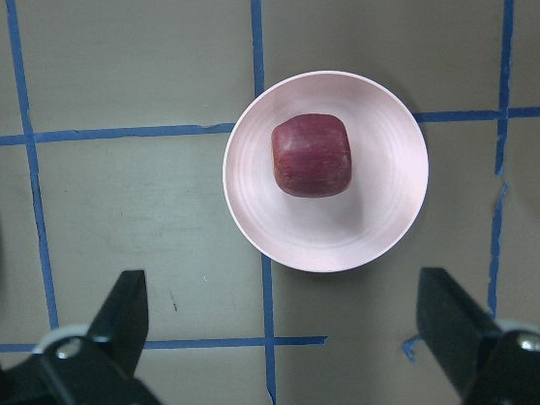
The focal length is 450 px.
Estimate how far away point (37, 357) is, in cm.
9.9
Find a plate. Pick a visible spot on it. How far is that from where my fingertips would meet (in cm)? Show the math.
Where the fingertips would meet: pixel (281, 280), depth ≈ 15.9 cm
Plate: pixel (339, 233), depth ≈ 46.5 cm
Ahead = object depth − fingertip depth = 46.5 − 15.9 = 30.6 cm
Right of the fingertips ≈ 8.1 cm
Down from the fingertips ≈ 2.5 cm
Total distance = √(ahead² + right² + down²) = √(30.6² + 8.1² + 2.5²) = 31.8 cm
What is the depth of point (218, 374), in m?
0.512
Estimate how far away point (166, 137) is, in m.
0.461
